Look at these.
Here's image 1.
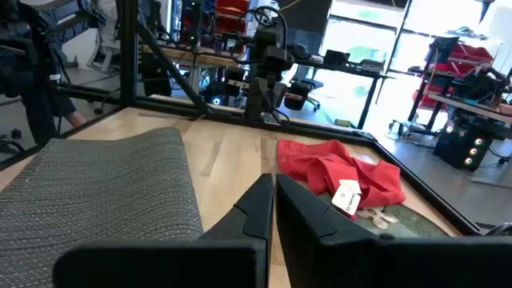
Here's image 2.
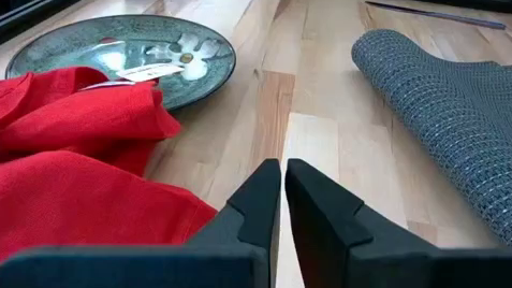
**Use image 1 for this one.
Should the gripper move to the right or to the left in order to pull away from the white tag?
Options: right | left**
left

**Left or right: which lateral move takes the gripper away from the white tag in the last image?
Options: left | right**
right

